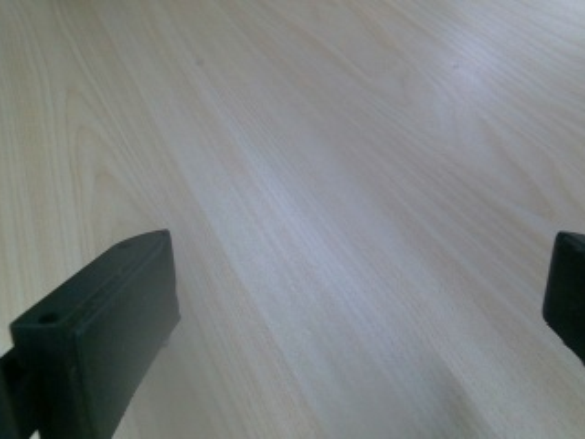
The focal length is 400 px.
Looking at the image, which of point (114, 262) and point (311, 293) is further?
point (311, 293)

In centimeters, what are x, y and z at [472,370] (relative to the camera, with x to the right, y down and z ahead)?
(6.4, 5.4, 13.6)

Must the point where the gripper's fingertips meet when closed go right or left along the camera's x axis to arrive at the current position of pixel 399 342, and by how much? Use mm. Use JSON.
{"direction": "right", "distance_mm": 22}

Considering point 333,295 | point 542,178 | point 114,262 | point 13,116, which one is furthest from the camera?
point 13,116

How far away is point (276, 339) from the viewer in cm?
15.2

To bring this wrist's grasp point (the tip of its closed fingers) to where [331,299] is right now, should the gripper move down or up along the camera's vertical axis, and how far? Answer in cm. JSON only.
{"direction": "down", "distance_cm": 2.5}

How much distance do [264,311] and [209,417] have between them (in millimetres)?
42

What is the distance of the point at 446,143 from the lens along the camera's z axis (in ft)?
0.653

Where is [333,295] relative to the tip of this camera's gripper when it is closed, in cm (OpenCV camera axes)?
(-0.1, 2.4, 4.8)

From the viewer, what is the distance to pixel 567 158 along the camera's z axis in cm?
18.5

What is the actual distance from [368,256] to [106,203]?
129 millimetres

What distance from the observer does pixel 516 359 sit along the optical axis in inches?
5.37

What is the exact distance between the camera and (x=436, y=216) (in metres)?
0.175

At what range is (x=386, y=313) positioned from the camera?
152 mm

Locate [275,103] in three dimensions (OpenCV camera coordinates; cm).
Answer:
(-1.0, -6.7, 23.1)

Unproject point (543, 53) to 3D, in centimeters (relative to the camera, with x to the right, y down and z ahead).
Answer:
(15.5, -10.2, 23.2)

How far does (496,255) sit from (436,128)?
7.8 cm

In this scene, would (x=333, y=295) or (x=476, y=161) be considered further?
(x=476, y=161)

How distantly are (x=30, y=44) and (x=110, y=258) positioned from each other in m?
0.290

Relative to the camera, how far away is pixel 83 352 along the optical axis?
63 millimetres

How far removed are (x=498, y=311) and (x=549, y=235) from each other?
0.149 ft

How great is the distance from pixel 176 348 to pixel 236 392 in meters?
0.030

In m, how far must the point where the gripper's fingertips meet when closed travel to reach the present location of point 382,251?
0.061

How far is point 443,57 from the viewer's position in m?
0.239

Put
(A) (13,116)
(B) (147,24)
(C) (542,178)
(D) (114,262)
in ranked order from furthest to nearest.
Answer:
1. (B) (147,24)
2. (A) (13,116)
3. (C) (542,178)
4. (D) (114,262)

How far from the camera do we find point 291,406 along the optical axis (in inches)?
5.43
